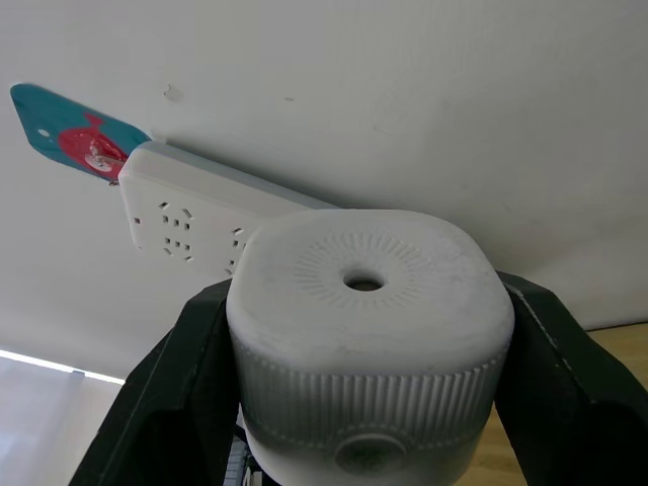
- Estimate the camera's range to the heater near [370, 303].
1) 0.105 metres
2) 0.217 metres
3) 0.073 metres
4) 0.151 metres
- 3) 0.073 metres
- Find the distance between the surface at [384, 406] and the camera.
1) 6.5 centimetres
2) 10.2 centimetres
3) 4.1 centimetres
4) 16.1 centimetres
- 1) 6.5 centimetres
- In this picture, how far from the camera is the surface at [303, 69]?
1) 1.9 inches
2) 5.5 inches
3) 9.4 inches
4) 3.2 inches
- 2) 5.5 inches
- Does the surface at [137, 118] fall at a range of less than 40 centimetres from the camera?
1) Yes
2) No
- 1) Yes
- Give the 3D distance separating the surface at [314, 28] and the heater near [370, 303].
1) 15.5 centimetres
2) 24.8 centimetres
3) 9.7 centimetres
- 3) 9.7 centimetres
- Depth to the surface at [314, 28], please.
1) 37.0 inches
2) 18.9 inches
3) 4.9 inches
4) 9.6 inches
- 3) 4.9 inches
